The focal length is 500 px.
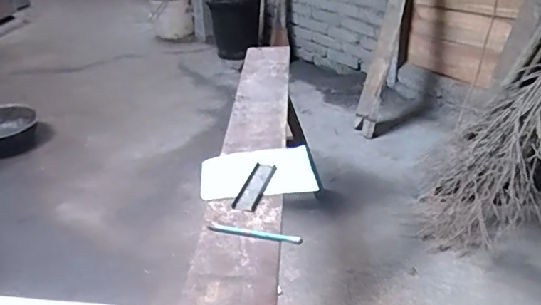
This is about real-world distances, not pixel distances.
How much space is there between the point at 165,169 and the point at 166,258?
0.531 m

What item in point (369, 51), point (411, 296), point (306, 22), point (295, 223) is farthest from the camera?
point (306, 22)

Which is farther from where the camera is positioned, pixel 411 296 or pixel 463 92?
pixel 463 92

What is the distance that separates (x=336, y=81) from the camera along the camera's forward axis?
94.89 inches

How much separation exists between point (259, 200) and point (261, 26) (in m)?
2.026

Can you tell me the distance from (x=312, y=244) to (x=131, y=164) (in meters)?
0.822

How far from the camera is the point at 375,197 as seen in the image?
164.6 centimetres

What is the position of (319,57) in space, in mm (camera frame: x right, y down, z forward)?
(262, -503, 2620)

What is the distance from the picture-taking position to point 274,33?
2.745 m

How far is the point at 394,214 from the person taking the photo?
1539 millimetres

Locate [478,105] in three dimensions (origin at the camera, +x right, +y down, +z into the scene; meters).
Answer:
(0.638, -0.143, 1.518)

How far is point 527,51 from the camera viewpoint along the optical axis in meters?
1.418

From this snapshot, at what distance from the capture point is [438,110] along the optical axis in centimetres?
204.6

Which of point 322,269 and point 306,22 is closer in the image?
point 322,269

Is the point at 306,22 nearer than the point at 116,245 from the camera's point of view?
No

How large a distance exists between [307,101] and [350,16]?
47.8cm

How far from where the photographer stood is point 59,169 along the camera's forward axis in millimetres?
1882

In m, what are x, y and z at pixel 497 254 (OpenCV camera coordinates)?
(0.615, 0.274, 1.339)

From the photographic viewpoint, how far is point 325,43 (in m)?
2.591

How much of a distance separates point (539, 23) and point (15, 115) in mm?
2050

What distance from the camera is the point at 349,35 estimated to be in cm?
244.1

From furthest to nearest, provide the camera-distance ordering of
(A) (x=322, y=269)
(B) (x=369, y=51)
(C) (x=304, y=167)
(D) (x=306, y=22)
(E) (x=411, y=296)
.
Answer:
(D) (x=306, y=22), (B) (x=369, y=51), (A) (x=322, y=269), (E) (x=411, y=296), (C) (x=304, y=167)

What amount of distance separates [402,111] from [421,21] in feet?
1.266
